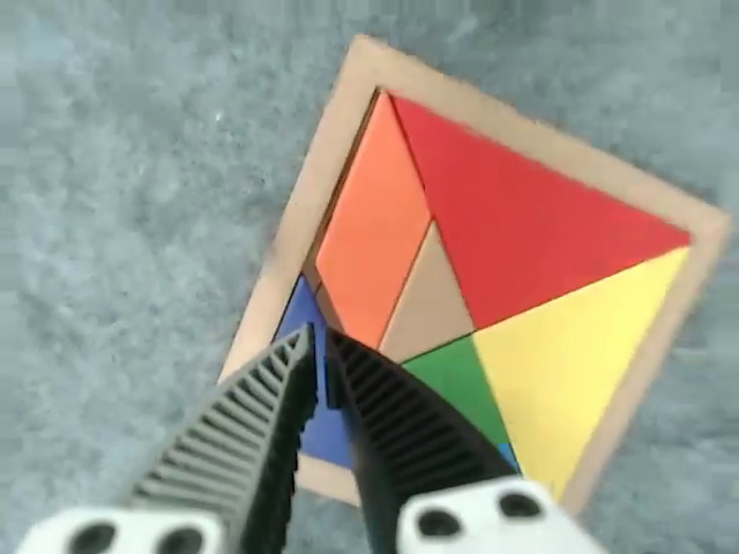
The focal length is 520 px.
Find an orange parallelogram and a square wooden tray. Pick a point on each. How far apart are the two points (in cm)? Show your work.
Orange parallelogram: at (375, 237), depth ≈ 15.0 cm
Square wooden tray: at (543, 146), depth ≈ 15.2 cm
Gap in the image plane ≈ 5.5 cm
Depth gap = 15.2 - 15.0 = 0.2 cm
Total distance = sqrt(gap in the image plane^2 + depth gap^2) = sqrt(5.5^2 + 0.2^2) = 5.5 cm
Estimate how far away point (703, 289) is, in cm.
17.1
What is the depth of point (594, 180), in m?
0.154
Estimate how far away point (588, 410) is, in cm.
16.5
